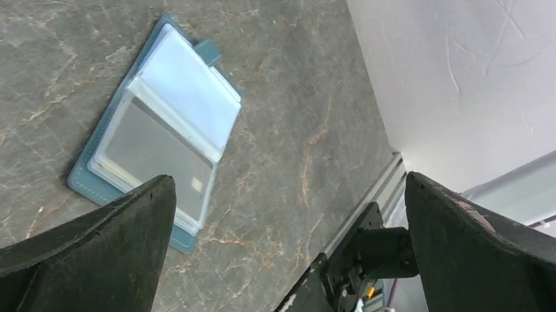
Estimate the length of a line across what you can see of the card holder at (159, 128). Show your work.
Actual size ≈ 9.8 cm
Opposite edges: (111, 97), (220, 159)
Apparent size = √((220 − 111)² + (159 − 97)²) = 125 px
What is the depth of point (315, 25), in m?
0.57
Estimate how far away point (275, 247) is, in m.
0.38
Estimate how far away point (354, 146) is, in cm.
59.8
